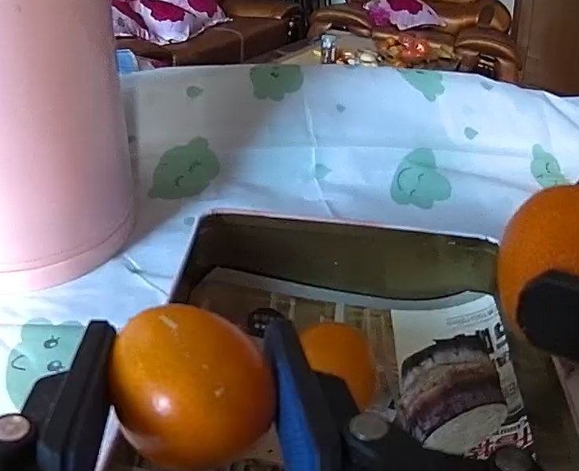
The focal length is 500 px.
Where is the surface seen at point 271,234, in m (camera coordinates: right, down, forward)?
(-0.008, -0.001, 0.231)

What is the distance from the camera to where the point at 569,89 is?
12.273 ft

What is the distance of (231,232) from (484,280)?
0.128 meters

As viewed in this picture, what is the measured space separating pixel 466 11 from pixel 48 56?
379.1 centimetres

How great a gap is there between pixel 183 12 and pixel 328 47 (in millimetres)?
1127

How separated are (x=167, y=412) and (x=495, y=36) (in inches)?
145.09

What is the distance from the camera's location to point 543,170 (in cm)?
40.4

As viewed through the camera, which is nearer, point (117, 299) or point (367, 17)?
point (117, 299)

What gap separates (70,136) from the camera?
0.717ft

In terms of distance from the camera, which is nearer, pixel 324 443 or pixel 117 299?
pixel 324 443

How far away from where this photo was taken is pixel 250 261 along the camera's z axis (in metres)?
0.242

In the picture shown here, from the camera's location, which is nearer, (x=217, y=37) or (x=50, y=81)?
(x=50, y=81)

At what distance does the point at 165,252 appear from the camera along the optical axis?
27.3 centimetres

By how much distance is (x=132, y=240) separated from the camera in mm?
280

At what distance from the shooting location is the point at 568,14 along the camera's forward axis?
3444 millimetres

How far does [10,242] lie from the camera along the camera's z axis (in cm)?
21.9

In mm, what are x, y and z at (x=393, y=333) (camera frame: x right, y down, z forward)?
(51, 47, 231)
